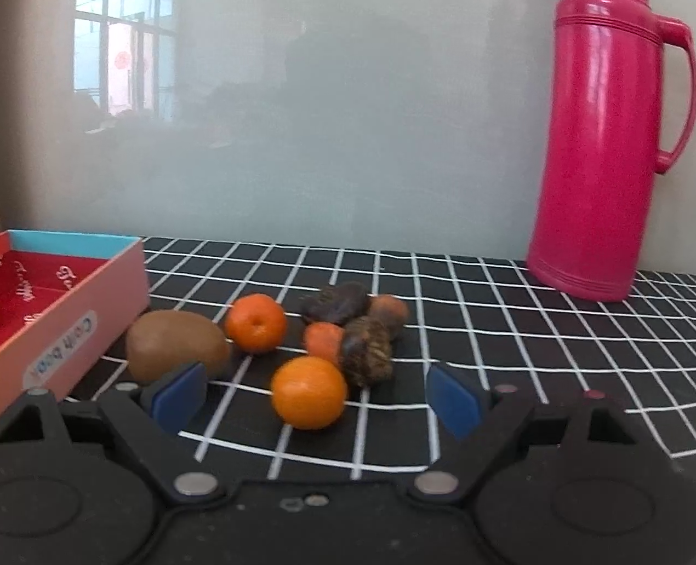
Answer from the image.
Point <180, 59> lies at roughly 0.403 metres from the camera.
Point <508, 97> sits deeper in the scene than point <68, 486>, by 0.354 metres.
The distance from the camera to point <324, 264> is 0.405 metres.
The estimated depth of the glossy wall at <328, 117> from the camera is 0.425 metres.
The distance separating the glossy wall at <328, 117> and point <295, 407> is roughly 0.337 metres.
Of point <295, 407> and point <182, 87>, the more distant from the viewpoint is point <182, 87>.
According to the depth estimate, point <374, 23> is 0.380 metres from the camera.
